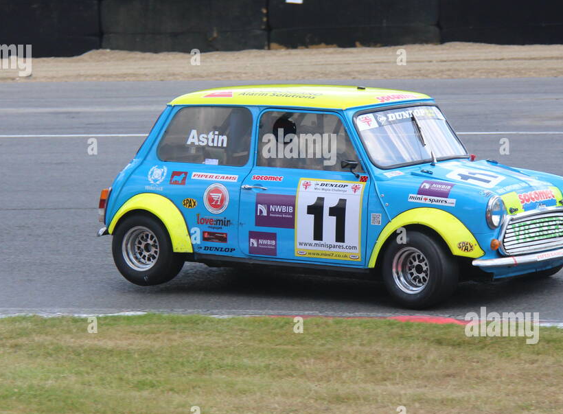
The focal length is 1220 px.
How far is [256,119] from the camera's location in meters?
8.48

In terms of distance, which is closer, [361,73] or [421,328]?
[421,328]

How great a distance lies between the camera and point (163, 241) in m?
8.66

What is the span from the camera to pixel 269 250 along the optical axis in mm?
8324

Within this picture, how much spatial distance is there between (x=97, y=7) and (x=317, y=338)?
50.7 feet

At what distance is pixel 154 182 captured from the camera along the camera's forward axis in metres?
8.74

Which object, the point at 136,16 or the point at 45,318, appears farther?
the point at 136,16

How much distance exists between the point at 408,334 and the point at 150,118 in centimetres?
982

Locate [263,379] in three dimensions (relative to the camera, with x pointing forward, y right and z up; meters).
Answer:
(6.38, -0.09, -0.90)

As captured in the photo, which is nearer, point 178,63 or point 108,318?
point 108,318

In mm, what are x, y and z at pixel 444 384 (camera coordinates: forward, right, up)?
(6241, 835, -910)

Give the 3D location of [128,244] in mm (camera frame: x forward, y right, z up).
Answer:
(8862, -1109, -269)

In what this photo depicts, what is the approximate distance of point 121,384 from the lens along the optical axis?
6372 millimetres

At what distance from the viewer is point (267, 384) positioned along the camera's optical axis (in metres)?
6.29

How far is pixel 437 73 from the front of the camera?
62.3 feet

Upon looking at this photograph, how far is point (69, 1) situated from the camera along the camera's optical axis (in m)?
21.5

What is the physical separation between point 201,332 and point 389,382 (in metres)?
1.43

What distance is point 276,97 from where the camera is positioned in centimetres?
849

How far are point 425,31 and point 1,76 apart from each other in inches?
295

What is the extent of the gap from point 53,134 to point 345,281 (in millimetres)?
7590

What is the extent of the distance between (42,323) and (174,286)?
59.5 inches
